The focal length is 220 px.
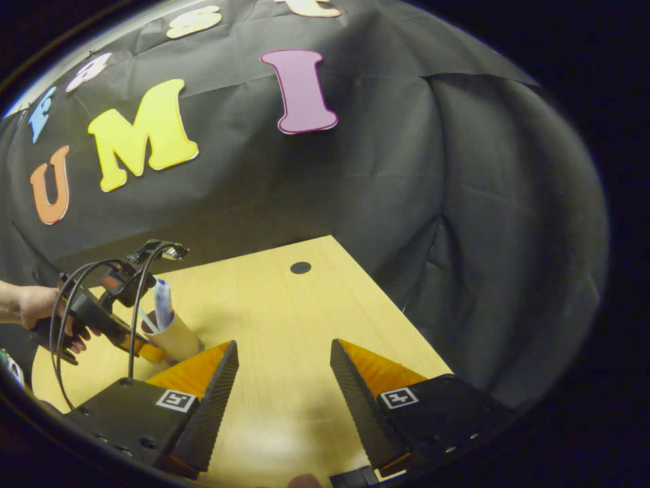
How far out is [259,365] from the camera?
289mm

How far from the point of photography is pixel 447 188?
59.1cm

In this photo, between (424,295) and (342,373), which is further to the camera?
(424,295)

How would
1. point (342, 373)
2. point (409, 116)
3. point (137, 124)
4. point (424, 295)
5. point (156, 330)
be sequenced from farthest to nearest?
point (424, 295)
point (409, 116)
point (137, 124)
point (156, 330)
point (342, 373)

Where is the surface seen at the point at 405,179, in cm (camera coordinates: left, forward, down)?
(-25.1, 60.0, -21.8)

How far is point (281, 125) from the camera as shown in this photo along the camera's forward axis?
0.453 m

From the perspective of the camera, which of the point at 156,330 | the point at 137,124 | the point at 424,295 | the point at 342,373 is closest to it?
the point at 342,373

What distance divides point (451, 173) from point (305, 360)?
666 millimetres

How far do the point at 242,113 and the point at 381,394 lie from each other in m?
0.594

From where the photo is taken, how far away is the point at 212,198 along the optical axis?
19.58 inches

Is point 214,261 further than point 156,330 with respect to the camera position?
Yes

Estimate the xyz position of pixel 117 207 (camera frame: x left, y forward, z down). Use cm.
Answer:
(58.6, 40.3, -13.3)

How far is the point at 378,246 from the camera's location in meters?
0.707

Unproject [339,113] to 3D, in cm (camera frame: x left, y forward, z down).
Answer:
(-5.7, 47.7, -38.6)

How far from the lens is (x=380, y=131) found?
0.526 metres

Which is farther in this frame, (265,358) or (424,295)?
(424,295)

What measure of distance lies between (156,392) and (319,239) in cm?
63.0

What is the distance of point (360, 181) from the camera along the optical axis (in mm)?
595

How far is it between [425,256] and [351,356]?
0.736 metres

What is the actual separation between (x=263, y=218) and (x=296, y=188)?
13.1 cm

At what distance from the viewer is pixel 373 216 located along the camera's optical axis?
654 millimetres

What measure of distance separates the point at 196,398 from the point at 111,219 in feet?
2.261

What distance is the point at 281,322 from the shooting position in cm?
38.1
